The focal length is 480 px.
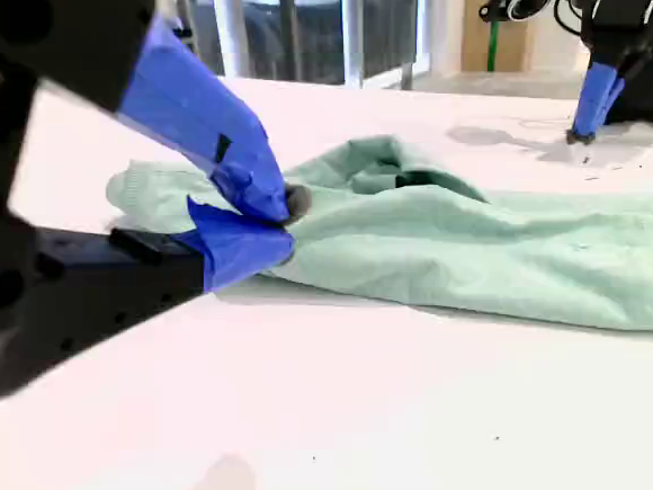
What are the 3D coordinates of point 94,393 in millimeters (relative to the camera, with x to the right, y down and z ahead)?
(-81, 57, 177)

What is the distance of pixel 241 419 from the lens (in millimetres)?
162

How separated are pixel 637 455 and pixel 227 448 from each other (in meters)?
0.122

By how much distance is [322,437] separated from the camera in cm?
15.4

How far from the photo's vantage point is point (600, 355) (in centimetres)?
18.4

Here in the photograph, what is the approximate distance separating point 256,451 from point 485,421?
0.073 m

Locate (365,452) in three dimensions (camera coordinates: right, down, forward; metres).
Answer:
(0.012, 0.069, 0.148)

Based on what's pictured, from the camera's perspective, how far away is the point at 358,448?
0.149m

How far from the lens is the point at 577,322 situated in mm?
200

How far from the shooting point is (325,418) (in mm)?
160

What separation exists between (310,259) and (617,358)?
13.0cm

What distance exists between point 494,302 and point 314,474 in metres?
0.108

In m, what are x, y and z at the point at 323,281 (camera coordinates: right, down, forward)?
(-0.001, 0.019, 0.226)

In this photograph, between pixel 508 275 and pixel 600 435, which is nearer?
pixel 600 435

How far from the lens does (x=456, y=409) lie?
16.2 cm

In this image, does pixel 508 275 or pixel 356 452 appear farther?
pixel 508 275

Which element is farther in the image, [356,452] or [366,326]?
[366,326]

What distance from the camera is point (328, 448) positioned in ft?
0.491

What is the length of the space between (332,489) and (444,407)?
0.048m

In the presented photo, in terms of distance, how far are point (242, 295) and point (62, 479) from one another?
10.5 centimetres

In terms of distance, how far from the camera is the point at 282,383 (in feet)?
0.578
